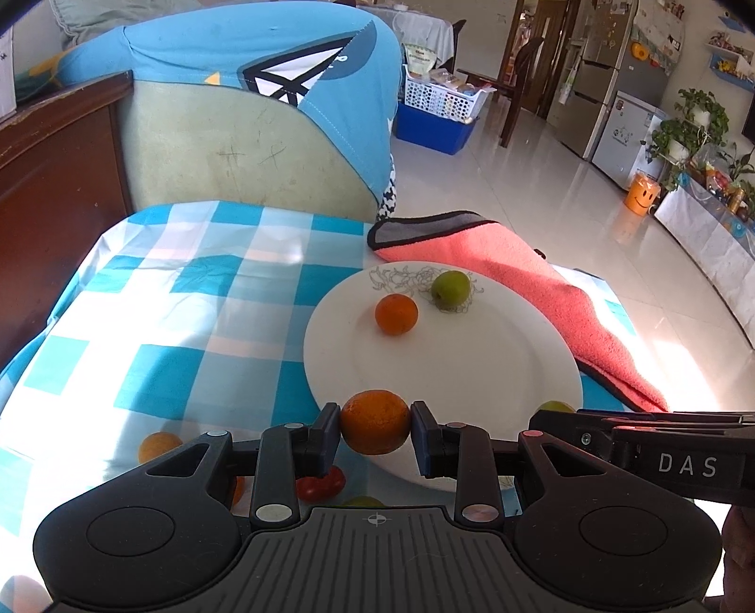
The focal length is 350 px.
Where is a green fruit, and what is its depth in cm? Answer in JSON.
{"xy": [452, 288], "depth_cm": 27.1}
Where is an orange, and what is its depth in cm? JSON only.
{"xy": [376, 420], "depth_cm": 13.6}
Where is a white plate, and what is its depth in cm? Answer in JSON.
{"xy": [483, 365], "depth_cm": 25.1}
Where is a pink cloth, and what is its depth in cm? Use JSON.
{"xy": [489, 250], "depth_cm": 33.2}
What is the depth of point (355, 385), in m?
0.218
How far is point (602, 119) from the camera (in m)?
2.077
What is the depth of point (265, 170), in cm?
34.1
